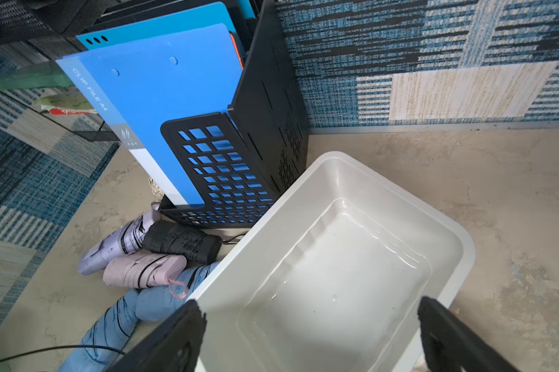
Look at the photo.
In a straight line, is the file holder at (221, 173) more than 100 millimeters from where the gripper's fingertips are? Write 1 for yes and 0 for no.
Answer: 1
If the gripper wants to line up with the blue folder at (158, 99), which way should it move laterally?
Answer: left
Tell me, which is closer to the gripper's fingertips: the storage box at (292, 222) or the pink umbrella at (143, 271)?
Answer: storage box
